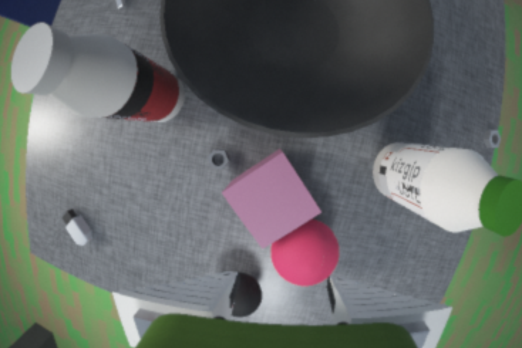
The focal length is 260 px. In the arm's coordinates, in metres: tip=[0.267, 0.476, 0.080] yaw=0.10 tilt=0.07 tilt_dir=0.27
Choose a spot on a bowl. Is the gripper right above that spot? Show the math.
Bowl: pixel (297, 22)
Spot straight below the gripper: (278, 227)
Error right in the image: about 0.012 m
Error up in the image: about 0.168 m
Image right, in the arm's axes = (cos(yaw), sin(yaw)) = (cos(0.10), sin(0.10)) = (0.995, 0.100)
Image up, in the arm's axes = (-sin(yaw), cos(yaw)) = (-0.100, 0.995)
Move = error right * image right + error up * image up = 0.012 * (0.995, 0.100) + 0.168 * (-0.100, 0.995) = (-0.005, 0.168) m
Goal = tip + move = (0.267, 0.476) + (-0.005, 0.168) = (0.262, 0.644) m
Distance to move = sqrt((-0.005)^2 + 0.168^2) = 0.168 m
Lined up (within 0.02 m)? 0.168 >= 0.02, so no
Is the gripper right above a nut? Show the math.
Nut: pixel (212, 162)
Spot straight below the gripper: (278, 227)
Error right in the image: about -0.055 m
Error up in the image: about 0.041 m
Image right, in the arm's axes = (cos(yaw), sin(yaw)) = (cos(0.10), sin(0.10)) = (0.995, 0.100)
Image up, in the arm's axes = (-sin(yaw), cos(yaw)) = (-0.100, 0.995)
Move = error right * image right + error up * image up = -0.055 * (0.995, 0.100) + 0.041 * (-0.100, 0.995) = (-0.059, 0.035) m
Goal = tip + move = (0.267, 0.476) + (-0.059, 0.035) = (0.208, 0.511) m
Distance to move = sqrt((-0.059)^2 + 0.035^2) = 0.069 m
Lined up (within 0.02 m)? 0.069 >= 0.02, so no
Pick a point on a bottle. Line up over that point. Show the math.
Bottle: pixel (451, 188)
Spot straight below the gripper: (278, 227)
Error right in the image: about 0.093 m
Error up in the image: about 0.043 m
Image right, in the arm's axes = (cos(yaw), sin(yaw)) = (cos(0.10), sin(0.10)) = (0.995, 0.100)
Image up, in the arm's axes = (-sin(yaw), cos(yaw)) = (-0.100, 0.995)
Move = error right * image right + error up * image up = 0.093 * (0.995, 0.100) + 0.043 * (-0.100, 0.995) = (0.088, 0.052) m
Goal = tip + move = (0.267, 0.476) + (0.088, 0.052) = (0.355, 0.528) m
Distance to move = sqrt(0.088^2 + 0.052^2) = 0.102 m
Already lined up (within 0.02 m)? 0.102 >= 0.02, so no
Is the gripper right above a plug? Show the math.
Plug: pixel (77, 227)
Spot straight below the gripper: (278, 227)
Error right in the image: about -0.206 m
Error up in the image: about -0.029 m
Image right, in the arm's axes = (cos(yaw), sin(yaw)) = (cos(0.10), sin(0.10)) = (0.995, 0.100)
Image up, in the arm's axes = (-sin(yaw), cos(yaw)) = (-0.100, 0.995)
Move = error right * image right + error up * image up = -0.206 * (0.995, 0.100) + (-0.029) * (-0.100, 0.995) = (-0.202, -0.049) m
Goal = tip + move = (0.267, 0.476) + (-0.202, -0.049) = (0.065, 0.427) m
Distance to move = sqrt((-0.202)^2 + (-0.049)^2) = 0.208 m
Lined up (within 0.02 m)? 0.208 >= 0.02, so no
